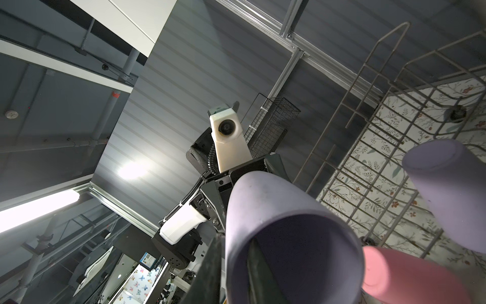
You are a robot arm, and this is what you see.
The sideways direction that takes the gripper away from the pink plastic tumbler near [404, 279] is left.
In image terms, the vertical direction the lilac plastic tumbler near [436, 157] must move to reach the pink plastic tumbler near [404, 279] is down.
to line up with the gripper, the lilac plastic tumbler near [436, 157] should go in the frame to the left.
